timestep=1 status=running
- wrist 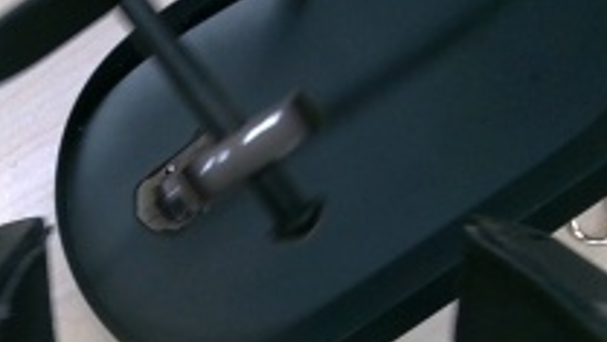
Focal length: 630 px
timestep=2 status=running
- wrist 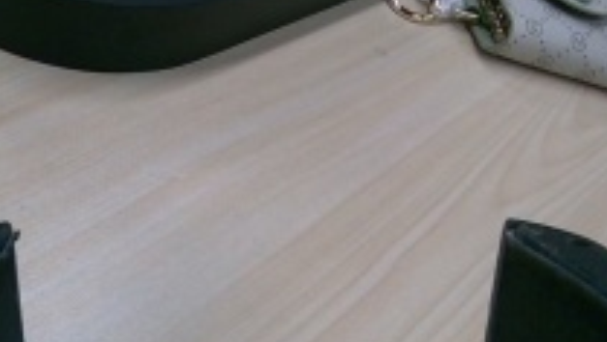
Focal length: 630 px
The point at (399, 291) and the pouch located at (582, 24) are 0.182 m apart.
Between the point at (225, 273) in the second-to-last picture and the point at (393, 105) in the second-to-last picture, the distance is 0.101 m.
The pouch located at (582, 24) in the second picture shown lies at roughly 0.320 m from the camera.
